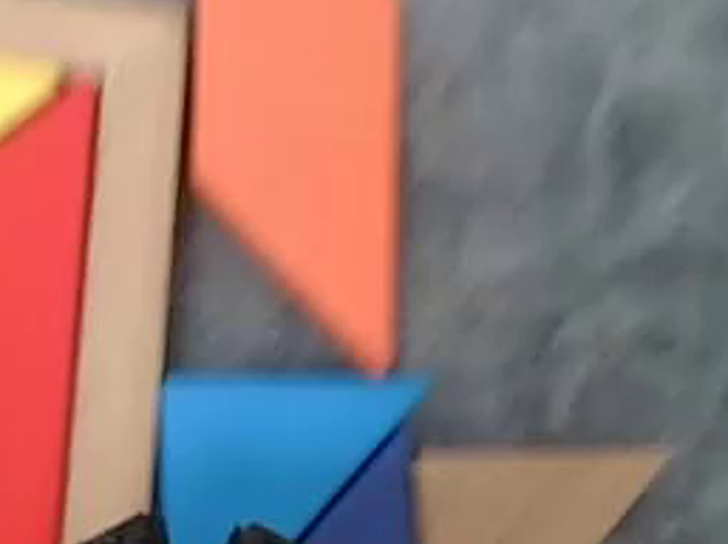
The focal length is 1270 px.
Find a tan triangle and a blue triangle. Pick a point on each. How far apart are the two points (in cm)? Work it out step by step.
Tan triangle: pixel (514, 519), depth ≈ 16.0 cm
Blue triangle: pixel (256, 449), depth ≈ 15.4 cm
Gap across the image ≈ 3.3 cm
Depth gap = 16.0 - 15.4 = 0.6 cm
Straight-line distance = √(gap across the image² + depth gap²) = √(3.3² + 0.6²) = 3.4 cm
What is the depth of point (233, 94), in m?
0.161
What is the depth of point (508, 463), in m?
0.160
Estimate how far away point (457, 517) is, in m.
0.158
